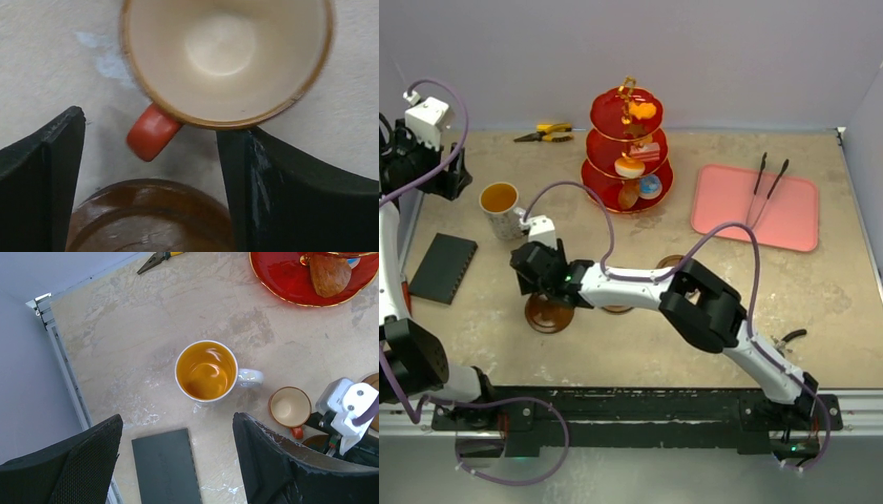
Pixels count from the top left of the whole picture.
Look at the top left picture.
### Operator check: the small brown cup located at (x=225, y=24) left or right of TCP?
Should be right.

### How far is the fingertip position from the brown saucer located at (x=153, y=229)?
The gap is 5 cm.

